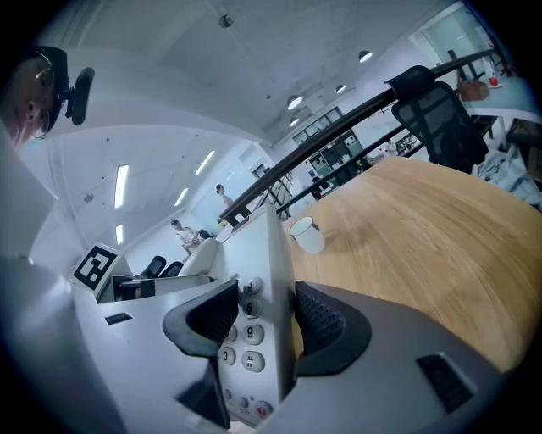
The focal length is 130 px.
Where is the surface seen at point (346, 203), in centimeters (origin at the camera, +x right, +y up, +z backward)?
(28.2, 5.0, -42.6)

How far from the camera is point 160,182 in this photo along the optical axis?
11.452ft

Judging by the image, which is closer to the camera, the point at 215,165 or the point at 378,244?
the point at 378,244

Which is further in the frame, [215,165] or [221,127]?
[215,165]

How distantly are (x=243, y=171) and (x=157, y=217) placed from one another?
4.010 m

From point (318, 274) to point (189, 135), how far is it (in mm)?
4443

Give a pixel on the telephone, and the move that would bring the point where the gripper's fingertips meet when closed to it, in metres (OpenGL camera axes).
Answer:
(254, 280), offset (-0.006, -0.002, 0.001)

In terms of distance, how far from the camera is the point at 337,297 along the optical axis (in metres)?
0.067

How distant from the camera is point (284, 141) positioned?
5410 millimetres

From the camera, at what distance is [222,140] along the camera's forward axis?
4.016 m

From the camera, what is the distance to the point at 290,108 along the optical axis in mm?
2989

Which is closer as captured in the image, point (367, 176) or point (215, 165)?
point (367, 176)

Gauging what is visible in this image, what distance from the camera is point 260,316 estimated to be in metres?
0.085

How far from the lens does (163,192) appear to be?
4.026 meters

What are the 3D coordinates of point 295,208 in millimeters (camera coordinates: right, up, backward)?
(490, 179, -2419)

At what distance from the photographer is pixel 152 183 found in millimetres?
3177

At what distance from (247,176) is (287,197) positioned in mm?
2691

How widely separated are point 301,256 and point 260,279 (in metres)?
0.309
